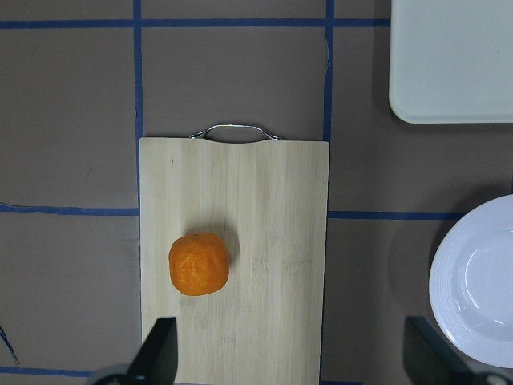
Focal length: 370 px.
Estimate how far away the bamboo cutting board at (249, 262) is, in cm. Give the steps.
Real span ≈ 24.2 cm
Opposite edges: (141, 260), (324, 264)
Apparent span = √((324 - 141)² + (264 - 260)²) = 183 px
Distance from the camera = focal length · real span / apparent span = 370 · 24.2 / 183 = 48.9 cm
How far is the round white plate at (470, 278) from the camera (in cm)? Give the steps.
Real span ≈ 18.3 cm
Opposite edges: (471, 212), (471, 356)
Apparent span = 356 - 212 = 144 px
Distance from the camera = focal length · real span / apparent span = 370 · 18.3 / 144 = 47.0 cm
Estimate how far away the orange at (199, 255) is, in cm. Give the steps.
Real span ≈ 7.2 cm
Opposite edges: (199, 233), (199, 294)
Apparent span = 294 - 233 = 61 px
Distance from the camera = focal length · real span / apparent span = 370 · 7.2 / 61 = 43.7 cm
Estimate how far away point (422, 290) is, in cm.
49.1
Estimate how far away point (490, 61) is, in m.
0.452
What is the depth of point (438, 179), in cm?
47.4
